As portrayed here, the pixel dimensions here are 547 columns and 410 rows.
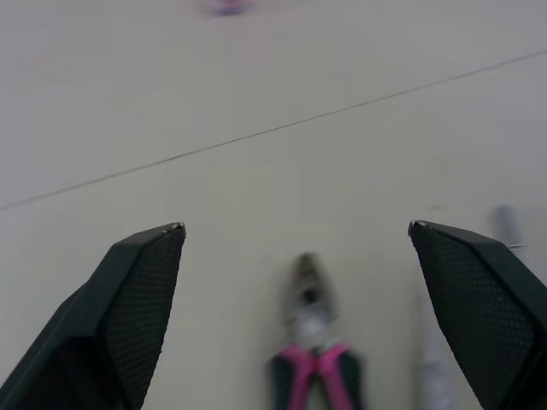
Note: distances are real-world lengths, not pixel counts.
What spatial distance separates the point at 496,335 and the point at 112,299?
0.073 meters

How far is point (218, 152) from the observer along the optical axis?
26.7 cm

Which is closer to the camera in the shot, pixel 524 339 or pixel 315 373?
pixel 524 339

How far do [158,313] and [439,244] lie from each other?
0.239 ft

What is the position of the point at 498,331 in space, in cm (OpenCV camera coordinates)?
(4.4, 2.4, 6.4)

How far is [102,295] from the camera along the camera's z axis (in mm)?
61

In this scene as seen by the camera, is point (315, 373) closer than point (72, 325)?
No

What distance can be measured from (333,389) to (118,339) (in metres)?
0.125

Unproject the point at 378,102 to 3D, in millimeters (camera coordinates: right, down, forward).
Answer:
(100, -96, 308)

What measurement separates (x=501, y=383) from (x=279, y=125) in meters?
0.242

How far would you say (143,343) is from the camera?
0.234ft

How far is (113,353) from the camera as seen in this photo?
60 mm

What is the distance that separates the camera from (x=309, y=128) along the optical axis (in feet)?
0.934

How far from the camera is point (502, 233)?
0.215 m

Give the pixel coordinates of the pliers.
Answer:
(311, 359)

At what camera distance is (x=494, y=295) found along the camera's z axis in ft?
0.213

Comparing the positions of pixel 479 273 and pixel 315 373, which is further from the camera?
pixel 315 373

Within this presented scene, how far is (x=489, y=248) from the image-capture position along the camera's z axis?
71 millimetres
